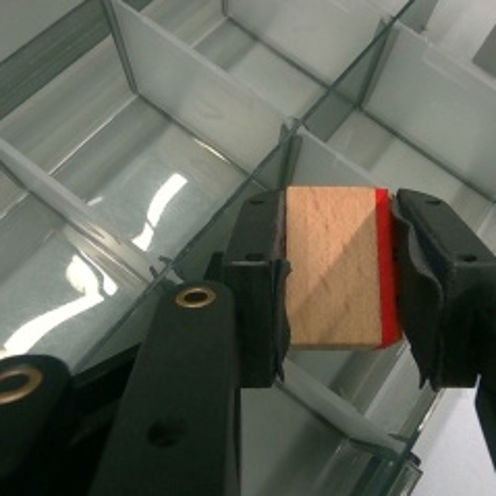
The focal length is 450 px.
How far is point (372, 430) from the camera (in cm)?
9.6
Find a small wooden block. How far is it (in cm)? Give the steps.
Position in the image: (341, 279)
Endpoints: (343, 187), (343, 347)
Span in the image = 347 − 187 = 160 px
True span ≈ 3.4 cm
Depth = focal length × true span / span in the image = 450 × 3.4 / 160 = 9.6 cm
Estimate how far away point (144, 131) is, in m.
0.153
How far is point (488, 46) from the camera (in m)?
0.172
